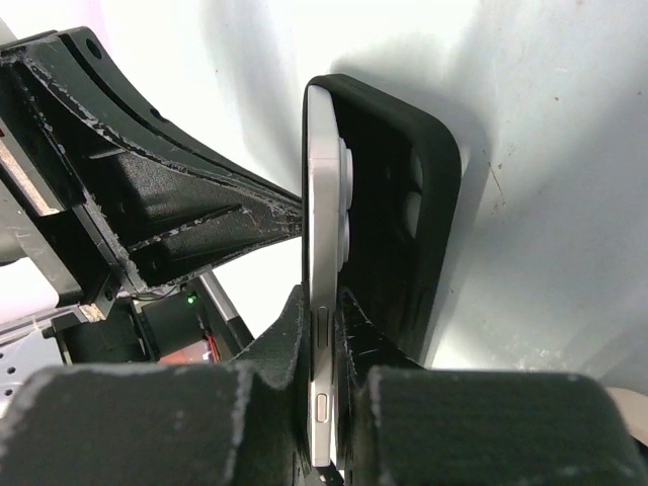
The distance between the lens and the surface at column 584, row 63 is 8 centimetres.
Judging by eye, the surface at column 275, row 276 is 26 centimetres from the camera.
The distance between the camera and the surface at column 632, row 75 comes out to 7 centimetres.
